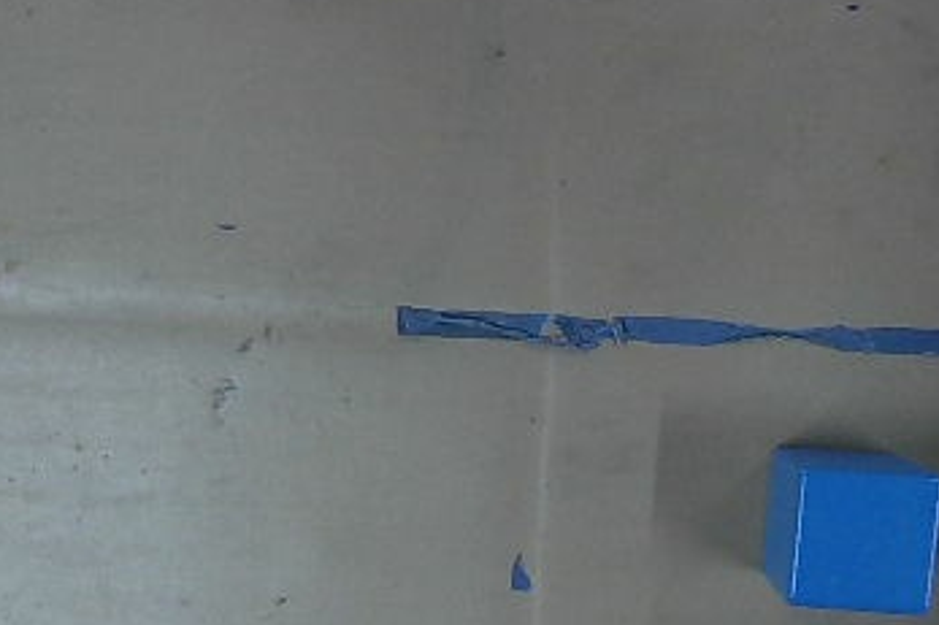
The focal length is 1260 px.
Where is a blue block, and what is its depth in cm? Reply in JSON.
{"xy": [851, 523], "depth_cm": 42.8}
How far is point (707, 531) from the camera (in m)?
0.481
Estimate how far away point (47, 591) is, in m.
0.486
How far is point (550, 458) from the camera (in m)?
0.478
